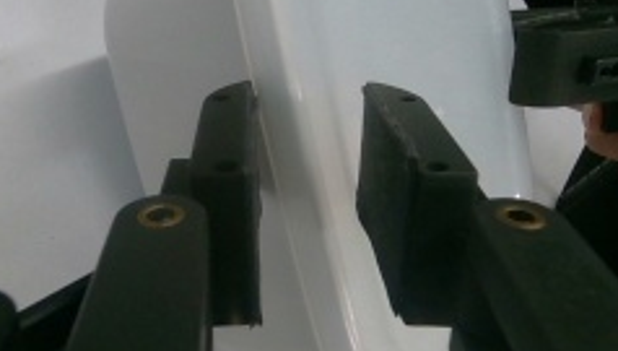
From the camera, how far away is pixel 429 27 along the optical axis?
155 millimetres

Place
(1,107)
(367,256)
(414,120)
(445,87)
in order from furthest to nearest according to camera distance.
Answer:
(445,87)
(1,107)
(367,256)
(414,120)

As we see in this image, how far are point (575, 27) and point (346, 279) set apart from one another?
0.113 m

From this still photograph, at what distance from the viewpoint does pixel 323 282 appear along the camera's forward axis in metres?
0.116

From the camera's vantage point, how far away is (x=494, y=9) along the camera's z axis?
0.175m

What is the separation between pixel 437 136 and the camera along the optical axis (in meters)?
0.088

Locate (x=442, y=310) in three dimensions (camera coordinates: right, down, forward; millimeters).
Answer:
(20, 20, 86)

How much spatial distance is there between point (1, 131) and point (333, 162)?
87mm

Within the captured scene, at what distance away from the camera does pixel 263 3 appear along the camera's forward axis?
0.107 meters

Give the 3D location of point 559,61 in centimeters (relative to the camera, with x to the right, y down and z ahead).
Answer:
(7.1, -3.3, 16.4)

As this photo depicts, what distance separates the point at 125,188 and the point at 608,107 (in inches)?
7.29

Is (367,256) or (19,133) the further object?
(19,133)

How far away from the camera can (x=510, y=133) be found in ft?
0.592

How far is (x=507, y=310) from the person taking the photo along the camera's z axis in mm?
64

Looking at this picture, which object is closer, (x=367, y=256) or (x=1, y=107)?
(x=367, y=256)

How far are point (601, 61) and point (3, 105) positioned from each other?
166 mm

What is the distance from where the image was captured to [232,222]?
0.082 meters

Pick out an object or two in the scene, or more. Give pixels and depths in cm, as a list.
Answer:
- container (372, 1): 13.2 cm
